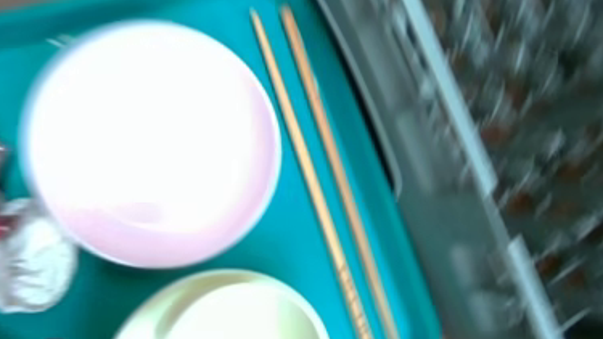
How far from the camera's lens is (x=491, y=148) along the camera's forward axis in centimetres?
36.7

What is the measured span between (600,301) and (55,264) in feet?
1.159

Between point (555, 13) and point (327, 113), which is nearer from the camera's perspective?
point (327, 113)

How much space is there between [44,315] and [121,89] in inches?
5.00

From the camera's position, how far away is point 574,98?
388 millimetres

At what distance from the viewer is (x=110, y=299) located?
29.0cm

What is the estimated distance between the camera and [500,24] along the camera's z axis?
1.213ft

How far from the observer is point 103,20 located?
0.297 m

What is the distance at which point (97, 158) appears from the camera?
267 mm

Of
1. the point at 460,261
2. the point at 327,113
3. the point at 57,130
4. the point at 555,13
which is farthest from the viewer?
the point at 555,13

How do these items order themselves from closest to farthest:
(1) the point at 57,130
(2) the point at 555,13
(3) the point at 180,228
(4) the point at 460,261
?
(1) the point at 57,130 < (3) the point at 180,228 < (4) the point at 460,261 < (2) the point at 555,13

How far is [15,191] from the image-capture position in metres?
0.276

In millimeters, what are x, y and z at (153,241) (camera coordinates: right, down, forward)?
(-75, 37, 268)

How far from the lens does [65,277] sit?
10.32 inches

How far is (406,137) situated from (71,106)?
177 mm

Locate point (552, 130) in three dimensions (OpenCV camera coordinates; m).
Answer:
(0.187, -0.029, 0.380)

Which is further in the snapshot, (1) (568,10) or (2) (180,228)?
(1) (568,10)

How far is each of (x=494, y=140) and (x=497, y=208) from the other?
0.369ft

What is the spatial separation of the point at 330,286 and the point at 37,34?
220mm

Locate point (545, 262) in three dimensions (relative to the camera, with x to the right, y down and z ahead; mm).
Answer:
(180, 69, 373)

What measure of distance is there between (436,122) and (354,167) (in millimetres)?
77

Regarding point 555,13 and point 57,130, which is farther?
point 555,13

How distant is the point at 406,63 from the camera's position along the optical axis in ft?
0.908
